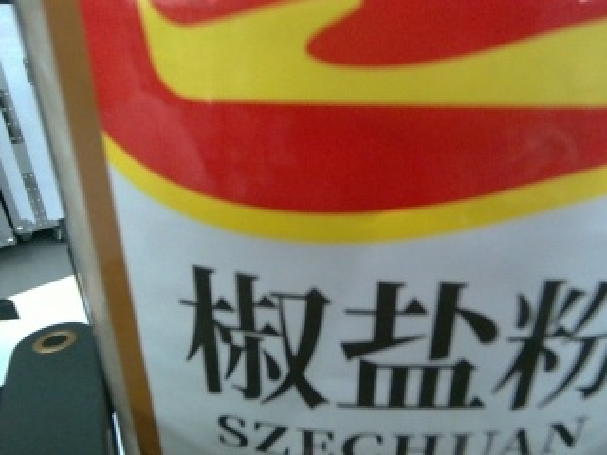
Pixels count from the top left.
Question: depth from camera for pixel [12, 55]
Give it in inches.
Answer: Approx. 58.7 in

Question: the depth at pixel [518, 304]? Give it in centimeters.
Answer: Approx. 4.7 cm

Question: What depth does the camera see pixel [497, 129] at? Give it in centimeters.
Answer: Approx. 4.0 cm

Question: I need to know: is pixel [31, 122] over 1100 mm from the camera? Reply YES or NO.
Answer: YES

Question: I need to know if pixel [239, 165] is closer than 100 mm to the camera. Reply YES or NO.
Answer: YES

